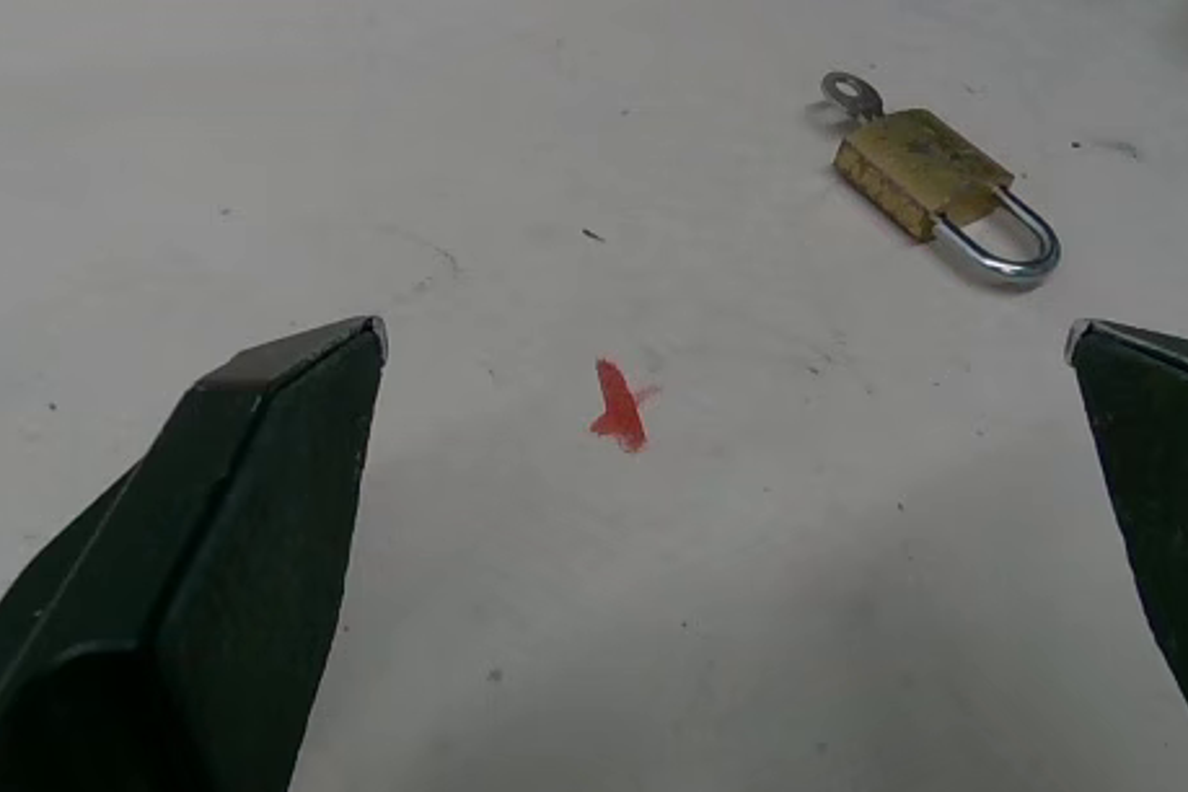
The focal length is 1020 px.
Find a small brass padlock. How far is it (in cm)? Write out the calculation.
Pixel: (907, 159)
Endpoints: (859, 127), (1049, 270)
Size in the image = sqrt((1049 - 859)^2 + (270 - 127)^2) = 238 px
Actual size: about 4.3 cm
Distance from the camera = focal length * actual size / size in the image = 1020 * 4.3 / 238 = 18.4 cm
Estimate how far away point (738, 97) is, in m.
0.206
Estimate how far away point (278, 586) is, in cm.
7.3
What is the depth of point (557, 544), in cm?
13.3
